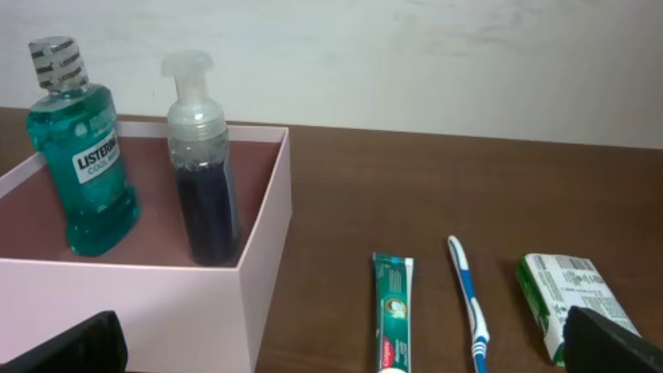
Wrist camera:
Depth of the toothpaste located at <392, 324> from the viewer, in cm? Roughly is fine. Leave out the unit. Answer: 29
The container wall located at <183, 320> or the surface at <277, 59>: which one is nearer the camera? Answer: container wall located at <183, 320>
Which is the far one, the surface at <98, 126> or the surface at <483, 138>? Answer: surface at <483, 138>
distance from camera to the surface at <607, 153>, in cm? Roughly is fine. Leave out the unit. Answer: 58
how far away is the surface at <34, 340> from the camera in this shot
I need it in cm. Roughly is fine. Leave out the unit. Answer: 27
